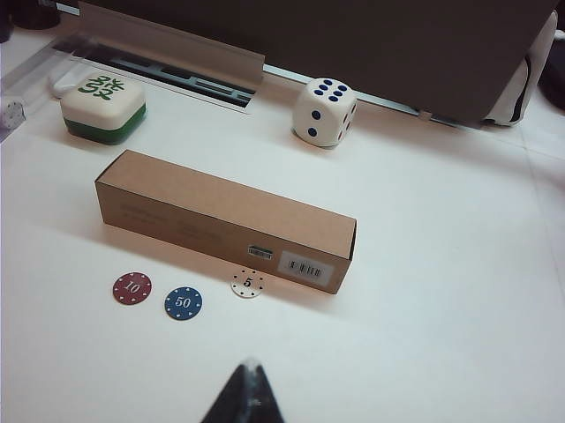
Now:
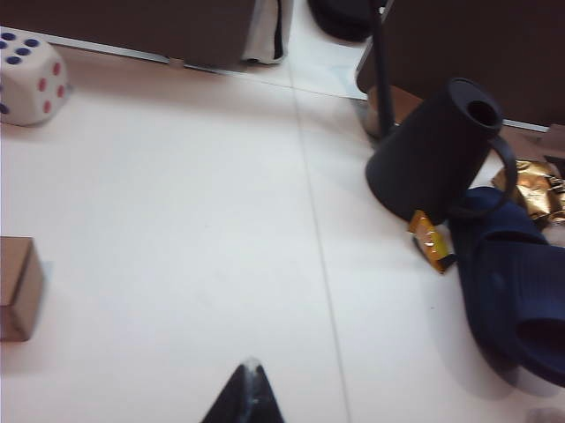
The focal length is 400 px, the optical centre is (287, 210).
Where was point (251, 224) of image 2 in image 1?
[494, 255]
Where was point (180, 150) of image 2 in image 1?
[430, 183]
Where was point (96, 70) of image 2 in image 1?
[364, 115]
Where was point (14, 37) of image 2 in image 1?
[331, 83]
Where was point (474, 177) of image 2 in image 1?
out of view
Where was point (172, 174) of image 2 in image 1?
[425, 201]
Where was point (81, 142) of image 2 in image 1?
[358, 165]
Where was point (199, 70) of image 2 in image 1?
[441, 123]
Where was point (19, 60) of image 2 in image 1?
[336, 99]
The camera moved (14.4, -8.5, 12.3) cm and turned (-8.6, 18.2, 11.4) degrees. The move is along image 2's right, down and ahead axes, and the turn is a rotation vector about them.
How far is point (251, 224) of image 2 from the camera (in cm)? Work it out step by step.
Same point in image 1: (494, 255)
Lens distortion: small
With the camera's turn undone = (494, 255) rotated by (8.6, -18.2, -11.4) degrees = (351, 167)
Disparity in x = 351 − 251 = 100 px
Pixels from centre = 351 − 287 = 64 px
Depth = (focal length × move right − pixels from centre × move ahead) ÷ disparity = (400 × 14.4 − 64 × 12.3) ÷ 100 = (5760 − 787.2) ÷ 100 = 4972.8 ÷ 100 = 49.7 cm
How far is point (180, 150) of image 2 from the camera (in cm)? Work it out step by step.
Same point in image 1: (430, 183)
Lens distortion: small
With the camera's turn undone = (430, 183) rotated by (8.6, -18.2, -11.4) degrees = (286, 110)
Disparity in x = 286 − 180 = 106 px
Pixels from centre = 286 − 287 = -1 px
Depth = (focal length × move right − pixels from centre × move ahead) ÷ disparity = (400 × 14.4 − (-1) × 12.3) ÷ 106 = (5760 − (-12.3)) ÷ 106 = 5772.3 ÷ 106 = 54.5 cm
